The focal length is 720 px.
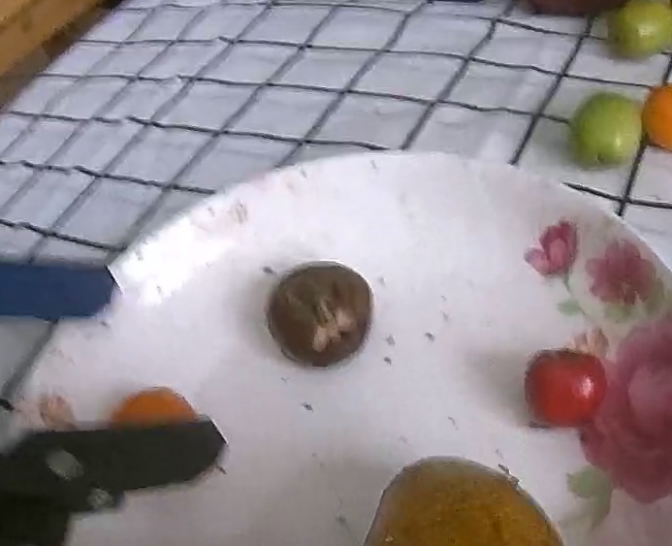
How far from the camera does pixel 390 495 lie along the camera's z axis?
14.0 cm

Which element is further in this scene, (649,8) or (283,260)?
(649,8)

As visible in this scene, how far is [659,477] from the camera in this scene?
0.163m

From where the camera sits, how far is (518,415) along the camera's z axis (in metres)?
0.196

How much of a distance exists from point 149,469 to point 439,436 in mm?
85

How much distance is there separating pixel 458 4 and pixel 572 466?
29.0 cm

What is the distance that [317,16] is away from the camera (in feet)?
1.332

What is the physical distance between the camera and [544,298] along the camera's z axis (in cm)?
21.7

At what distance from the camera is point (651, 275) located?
0.191 m

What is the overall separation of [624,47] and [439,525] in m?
0.274

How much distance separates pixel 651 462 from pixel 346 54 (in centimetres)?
26.8

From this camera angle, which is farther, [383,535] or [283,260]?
[283,260]

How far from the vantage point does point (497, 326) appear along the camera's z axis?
218 mm

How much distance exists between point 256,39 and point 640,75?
0.210 metres

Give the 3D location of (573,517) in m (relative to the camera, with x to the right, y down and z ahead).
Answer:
(0.060, 0.062, 0.171)

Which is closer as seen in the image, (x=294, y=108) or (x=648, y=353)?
(x=648, y=353)

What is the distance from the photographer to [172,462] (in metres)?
0.155

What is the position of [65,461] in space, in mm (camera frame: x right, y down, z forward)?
(-55, 35, 135)

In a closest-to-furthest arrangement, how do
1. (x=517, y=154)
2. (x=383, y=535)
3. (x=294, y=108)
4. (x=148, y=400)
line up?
(x=383, y=535) → (x=148, y=400) → (x=517, y=154) → (x=294, y=108)

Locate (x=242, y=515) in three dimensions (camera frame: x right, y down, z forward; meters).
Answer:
(-0.027, 0.067, 0.195)

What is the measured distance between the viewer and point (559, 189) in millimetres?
219

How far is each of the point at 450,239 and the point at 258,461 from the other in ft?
0.312

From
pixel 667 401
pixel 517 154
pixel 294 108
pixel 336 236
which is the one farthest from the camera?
pixel 294 108
